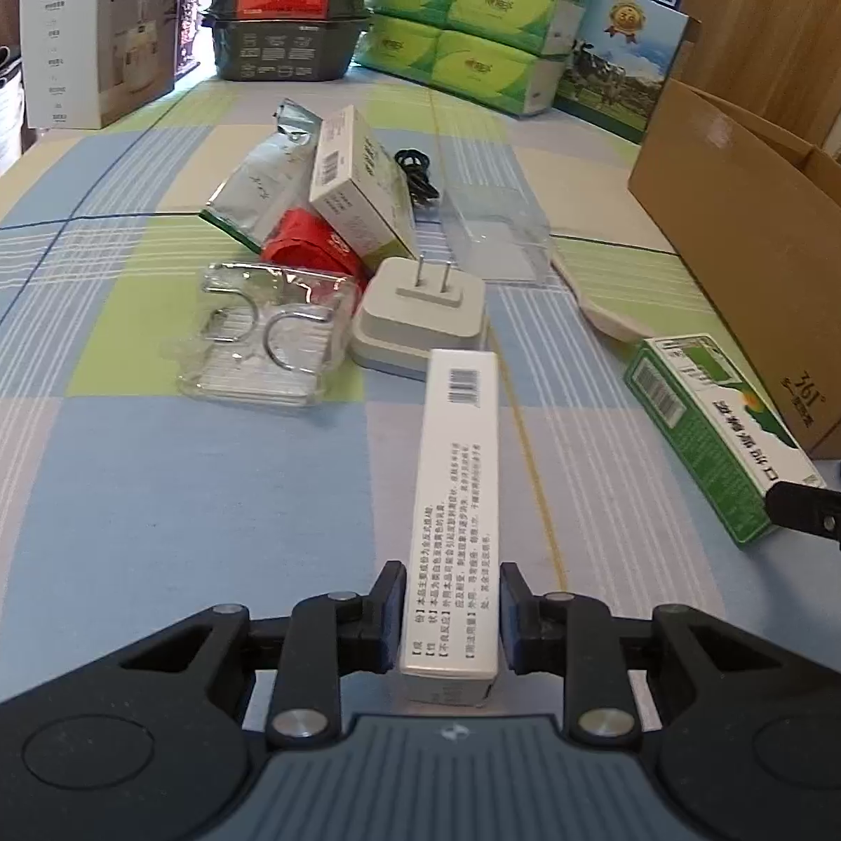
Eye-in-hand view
[INFO] camera range to the white plug adapter (centimetres): 23.8
[INFO] object width the white plug adapter (centimetres): 5.9
[INFO] the green box near (731, 441) distance from viewpoint (centimetres): 22.2
